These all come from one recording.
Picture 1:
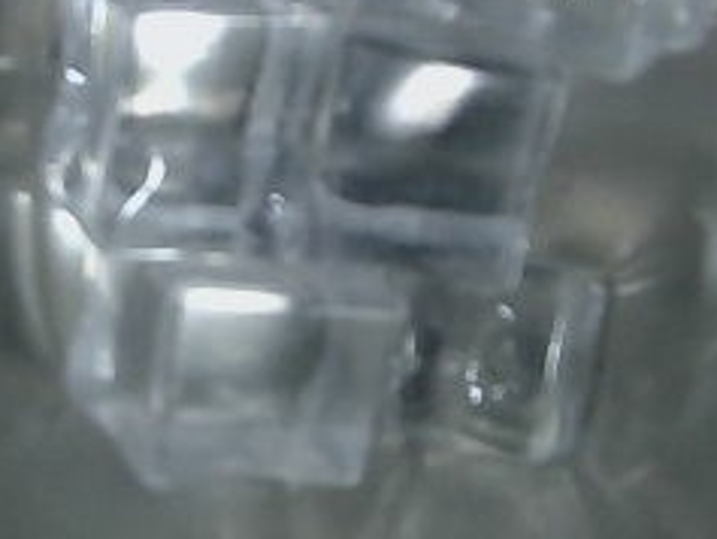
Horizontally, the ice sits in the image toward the left.
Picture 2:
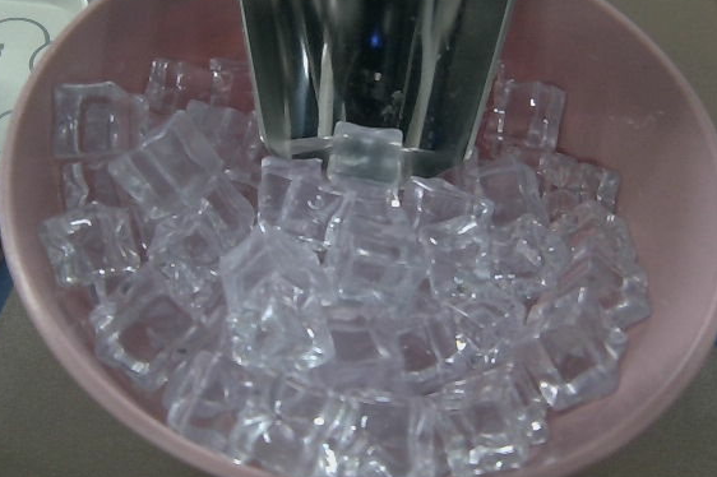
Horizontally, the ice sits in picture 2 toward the left.
